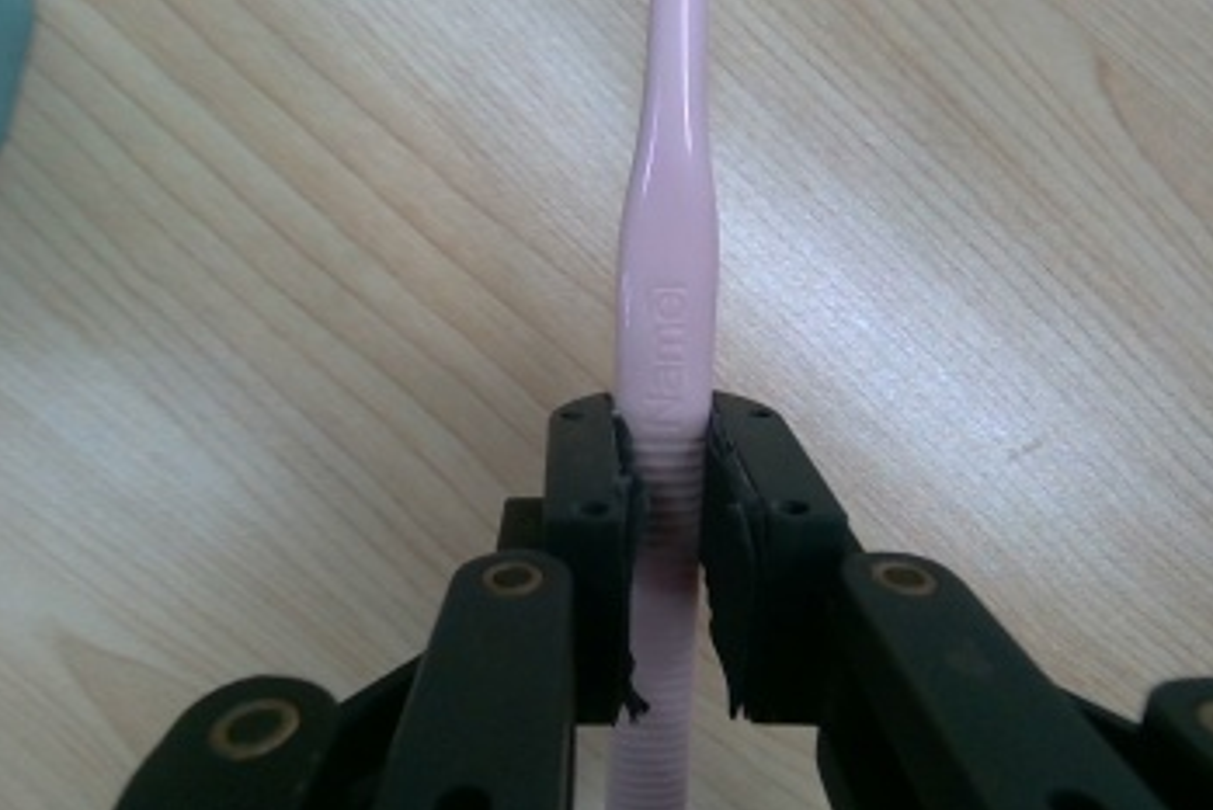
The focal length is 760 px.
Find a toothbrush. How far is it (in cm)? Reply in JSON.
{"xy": [669, 227], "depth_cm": 9.2}
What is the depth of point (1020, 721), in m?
0.053
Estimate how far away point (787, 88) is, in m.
0.149
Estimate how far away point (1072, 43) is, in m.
0.146
